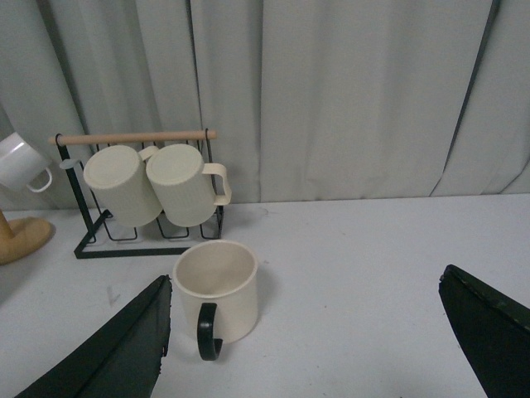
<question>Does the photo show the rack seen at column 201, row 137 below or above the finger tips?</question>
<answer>above</answer>
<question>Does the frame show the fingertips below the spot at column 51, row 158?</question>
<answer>yes</answer>
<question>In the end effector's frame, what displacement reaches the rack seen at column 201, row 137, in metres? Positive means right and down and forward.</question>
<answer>[-0.103, 0.090, 0.393]</answer>
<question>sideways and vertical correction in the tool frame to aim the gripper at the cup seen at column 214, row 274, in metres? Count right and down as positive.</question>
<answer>[-0.076, 0.226]</answer>
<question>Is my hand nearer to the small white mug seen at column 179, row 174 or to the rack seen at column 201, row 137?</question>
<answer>small white mug</answer>
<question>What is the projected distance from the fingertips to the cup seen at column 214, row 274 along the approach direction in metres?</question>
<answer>0.250</answer>
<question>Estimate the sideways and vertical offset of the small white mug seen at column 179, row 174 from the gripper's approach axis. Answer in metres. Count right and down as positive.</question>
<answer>[-0.120, 0.111]</answer>
